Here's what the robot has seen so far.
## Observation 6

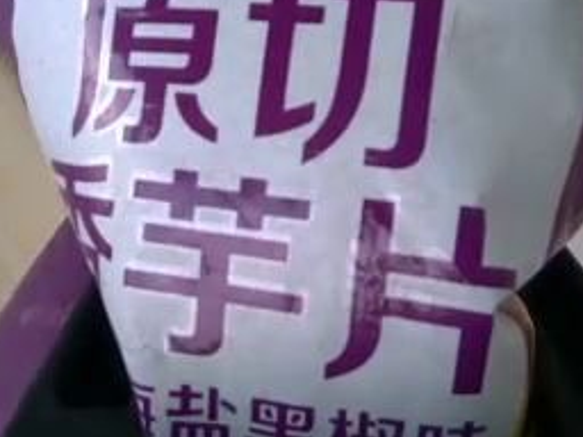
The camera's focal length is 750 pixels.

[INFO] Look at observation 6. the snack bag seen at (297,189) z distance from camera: 6.6 centimetres
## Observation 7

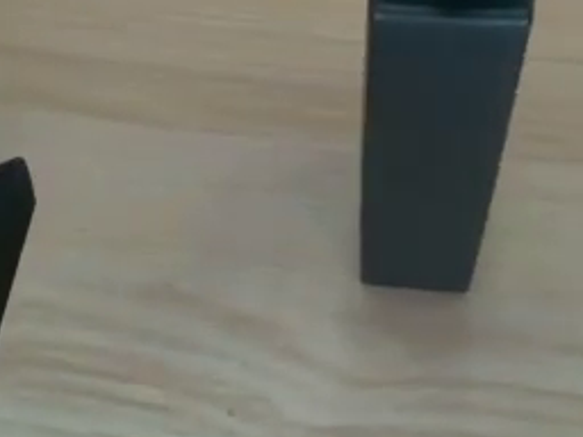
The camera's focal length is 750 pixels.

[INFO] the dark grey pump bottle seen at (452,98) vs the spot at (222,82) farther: the spot at (222,82)
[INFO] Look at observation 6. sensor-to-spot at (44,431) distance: 7.8 centimetres
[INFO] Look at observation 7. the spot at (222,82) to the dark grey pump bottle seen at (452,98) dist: 14.6 centimetres
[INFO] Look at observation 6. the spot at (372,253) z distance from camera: 6.6 centimetres
